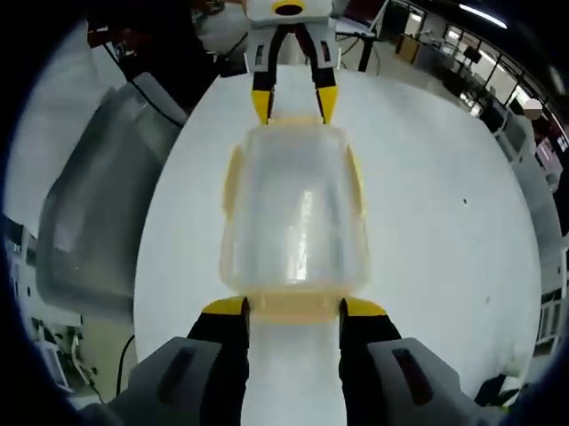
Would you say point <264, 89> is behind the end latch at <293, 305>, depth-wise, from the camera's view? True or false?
true
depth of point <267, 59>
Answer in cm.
~14.4 cm
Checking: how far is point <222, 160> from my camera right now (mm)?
~281 mm
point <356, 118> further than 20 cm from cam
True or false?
true
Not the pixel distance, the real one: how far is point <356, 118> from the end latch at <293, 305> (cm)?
~36.4 cm
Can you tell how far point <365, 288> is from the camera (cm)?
~20.3 cm
